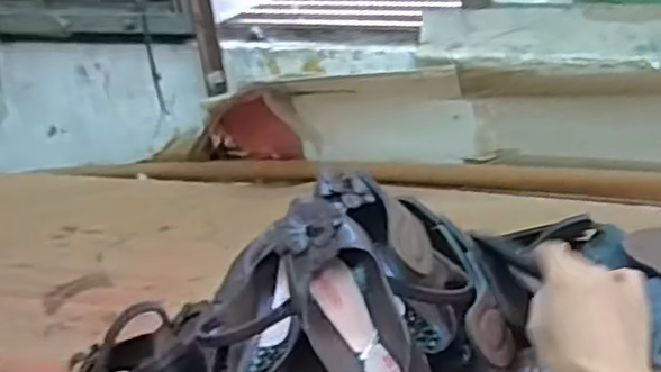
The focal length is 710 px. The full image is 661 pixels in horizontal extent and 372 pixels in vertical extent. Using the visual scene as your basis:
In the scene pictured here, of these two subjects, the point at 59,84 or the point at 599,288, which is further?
the point at 59,84

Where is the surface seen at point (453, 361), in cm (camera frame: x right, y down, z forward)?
(12.0, 17.0, 67.7)

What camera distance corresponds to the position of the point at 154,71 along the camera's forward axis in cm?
151.5

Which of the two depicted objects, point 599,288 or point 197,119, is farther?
point 197,119

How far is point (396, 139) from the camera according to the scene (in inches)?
55.54

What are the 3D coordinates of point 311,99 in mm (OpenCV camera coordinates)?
(-31, -168, 1405)

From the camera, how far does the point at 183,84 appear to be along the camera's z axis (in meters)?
1.549

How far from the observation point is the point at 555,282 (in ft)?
1.662

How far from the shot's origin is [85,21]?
5.146ft

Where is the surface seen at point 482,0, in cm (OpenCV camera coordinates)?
(27.5, -33.5, 125.2)

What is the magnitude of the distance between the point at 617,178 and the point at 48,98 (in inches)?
48.99

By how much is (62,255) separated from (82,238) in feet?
0.165

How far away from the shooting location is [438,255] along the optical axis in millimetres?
705

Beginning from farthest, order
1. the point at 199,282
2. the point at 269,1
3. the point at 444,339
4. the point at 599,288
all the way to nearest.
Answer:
the point at 269,1 > the point at 199,282 > the point at 444,339 > the point at 599,288

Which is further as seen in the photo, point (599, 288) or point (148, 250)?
point (148, 250)

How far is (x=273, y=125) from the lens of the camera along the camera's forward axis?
146.2 cm

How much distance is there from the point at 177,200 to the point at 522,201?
661mm

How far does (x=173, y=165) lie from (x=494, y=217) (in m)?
0.726

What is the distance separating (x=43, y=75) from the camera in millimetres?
1681

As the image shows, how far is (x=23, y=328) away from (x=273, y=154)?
1.933 ft

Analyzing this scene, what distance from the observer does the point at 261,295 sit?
775mm

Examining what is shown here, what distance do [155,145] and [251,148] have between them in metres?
0.219

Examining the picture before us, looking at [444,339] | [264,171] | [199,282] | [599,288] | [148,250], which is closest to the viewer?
[599,288]
